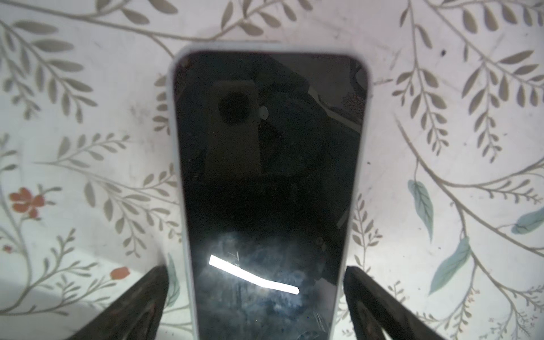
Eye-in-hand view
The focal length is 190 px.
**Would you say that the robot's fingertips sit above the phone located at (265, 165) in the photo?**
No.

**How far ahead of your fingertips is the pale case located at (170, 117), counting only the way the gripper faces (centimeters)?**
1.2 centimeters.

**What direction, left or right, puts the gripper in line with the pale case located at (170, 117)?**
The answer is left.

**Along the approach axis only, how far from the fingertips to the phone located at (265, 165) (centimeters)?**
About 1.1 centimeters, forward only.

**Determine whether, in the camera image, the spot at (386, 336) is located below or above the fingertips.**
In the camera image, the spot at (386, 336) is below the fingertips.

